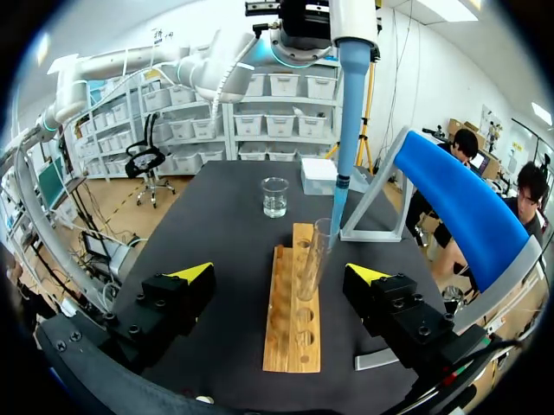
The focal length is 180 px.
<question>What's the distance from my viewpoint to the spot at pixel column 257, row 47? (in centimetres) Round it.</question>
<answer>25 cm</answer>
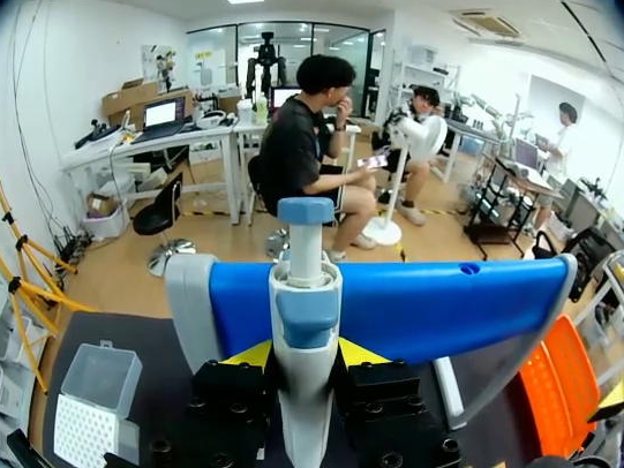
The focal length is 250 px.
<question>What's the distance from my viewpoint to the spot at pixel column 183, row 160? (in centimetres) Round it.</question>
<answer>285 cm</answer>
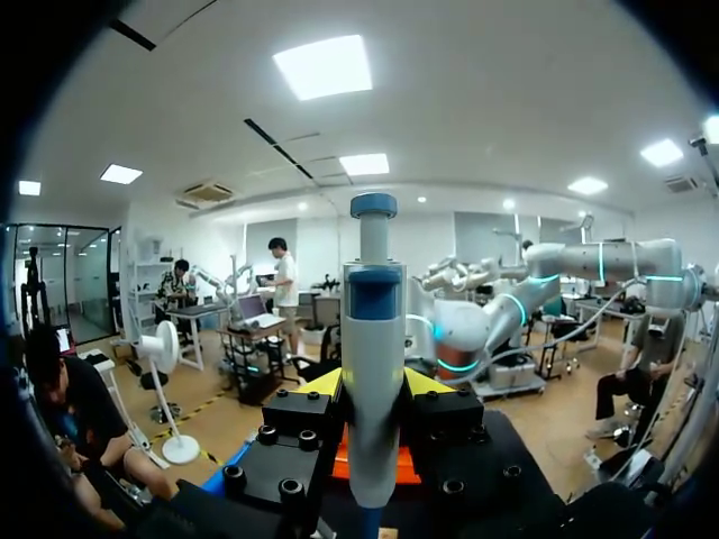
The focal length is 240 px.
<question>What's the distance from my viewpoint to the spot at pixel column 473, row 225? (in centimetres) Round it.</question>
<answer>499 cm</answer>
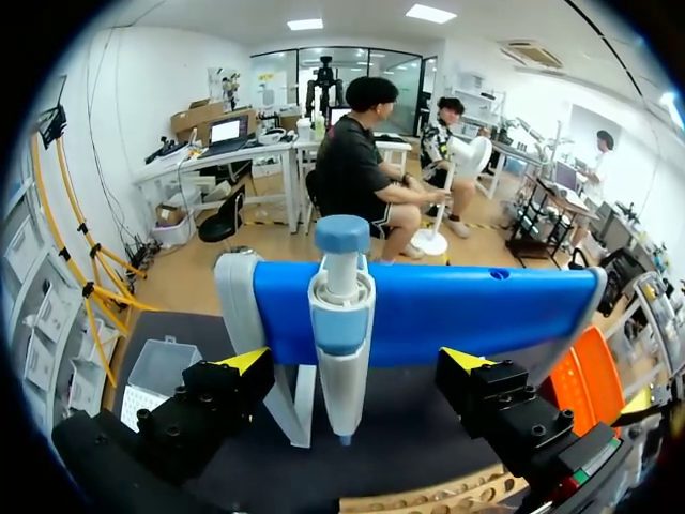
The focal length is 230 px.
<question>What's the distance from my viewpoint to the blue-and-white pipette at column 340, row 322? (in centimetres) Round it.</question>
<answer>8 cm</answer>
